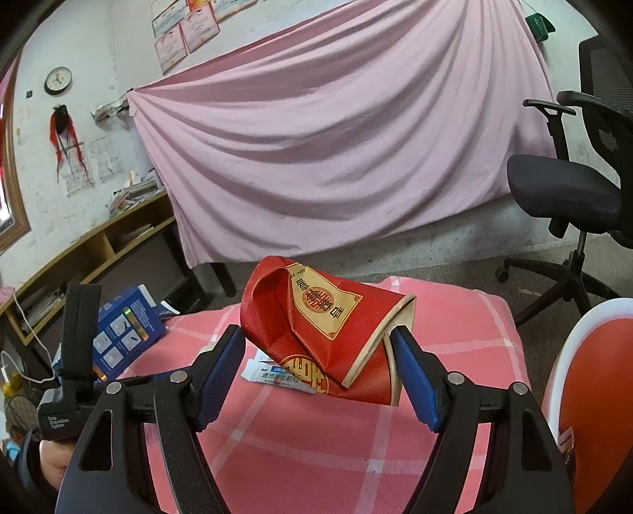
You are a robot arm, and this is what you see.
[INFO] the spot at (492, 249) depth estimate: 35.2 in
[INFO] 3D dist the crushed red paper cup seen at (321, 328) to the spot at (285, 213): 36.6 in
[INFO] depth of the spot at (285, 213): 39.1 in
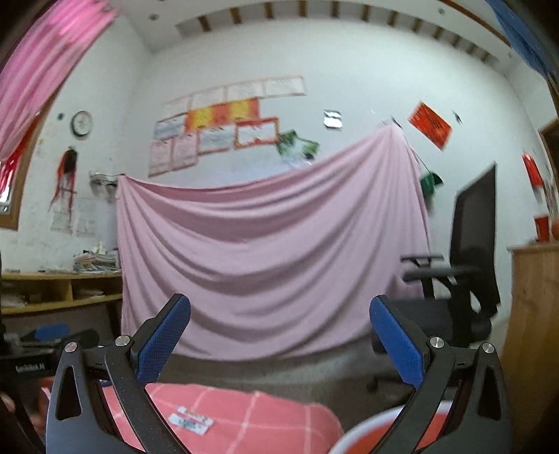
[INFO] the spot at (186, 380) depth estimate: 40.4 in
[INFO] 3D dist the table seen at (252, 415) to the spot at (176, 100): 74.2 in
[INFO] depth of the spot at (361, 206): 41.6 in
